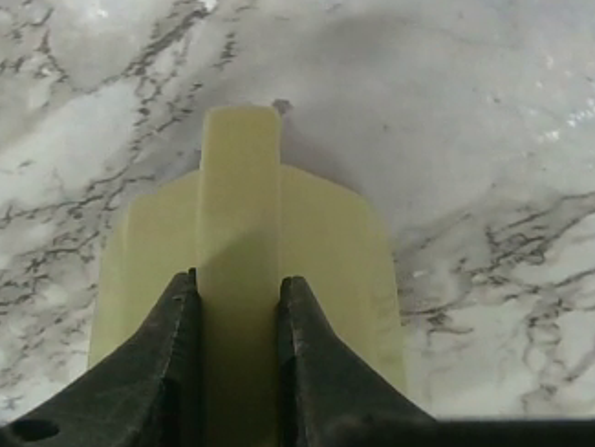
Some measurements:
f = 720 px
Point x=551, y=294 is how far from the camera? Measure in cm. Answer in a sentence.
The camera is separated from point x=551, y=294 by 22.9 cm.
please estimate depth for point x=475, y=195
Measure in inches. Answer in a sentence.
Point x=475, y=195 is at a depth of 8.5 in.
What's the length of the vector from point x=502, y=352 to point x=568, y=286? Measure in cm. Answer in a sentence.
Point x=502, y=352 and point x=568, y=286 sit about 3.2 cm from each other.
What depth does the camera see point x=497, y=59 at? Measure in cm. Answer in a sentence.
Point x=497, y=59 sits 19.8 cm from the camera.
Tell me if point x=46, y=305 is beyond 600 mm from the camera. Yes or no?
No
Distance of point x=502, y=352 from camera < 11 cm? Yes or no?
No
